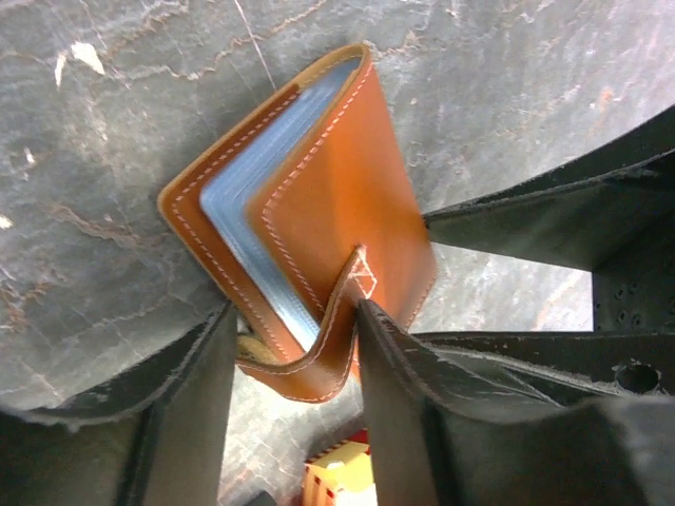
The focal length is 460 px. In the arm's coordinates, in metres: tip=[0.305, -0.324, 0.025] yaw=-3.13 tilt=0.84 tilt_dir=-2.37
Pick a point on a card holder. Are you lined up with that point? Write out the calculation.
Card holder: pixel (289, 208)
Spot straight below the gripper: (295, 311)
Offset right in the picture ~ -0.014 m
Offset up in the picture ~ 0.040 m
Picture right, in the arm's axes = (cos(yaw), sin(yaw)) = (cos(-3.13), sin(-3.13)) = (-1.000, -0.012)
Picture up, in the arm's axes = (-sin(yaw), cos(yaw)) = (0.012, -1.000)
Move = offset right * picture right + offset up * picture up = -0.014 * (-1.000, -0.012) + 0.040 * (0.012, -1.000) = (0.014, -0.040) m
New position = tip + move = (0.305, -0.324) + (0.014, -0.040) = (0.319, -0.364) m
Distance to move = sqrt(0.014**2 + (-0.040)**2) = 0.042 m
Lined up (within 0.02 m)? 0.042 >= 0.02, so no
